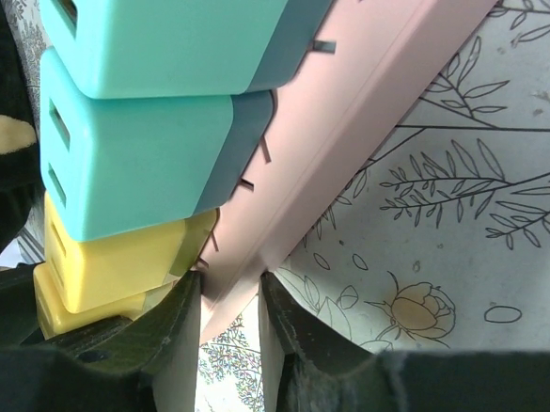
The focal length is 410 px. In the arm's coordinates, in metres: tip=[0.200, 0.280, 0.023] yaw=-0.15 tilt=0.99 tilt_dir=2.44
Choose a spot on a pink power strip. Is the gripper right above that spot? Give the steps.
Pink power strip: pixel (357, 85)
Spot straight below the gripper: (231, 280)
Error right in the picture ≈ 0.050 m
Error up in the picture ≈ 0.071 m
Picture right, in the arm's axes = (cos(yaw), sin(yaw)) = (cos(-0.15), sin(-0.15)) = (0.989, -0.149)
Picture up, in the arm's axes = (-sin(yaw), cos(yaw)) = (0.149, 0.989)
Move = error right × picture right + error up × picture up = 0.050 × (0.989, -0.149) + 0.071 × (0.149, 0.989) = (0.060, 0.063) m
Goal = tip + move = (0.200, 0.280) + (0.060, 0.063) = (0.260, 0.343) m
Distance to move = √(0.060² + 0.063²) = 0.087 m
Lined up (within 0.02 m)? 0.087 ≥ 0.02, so no
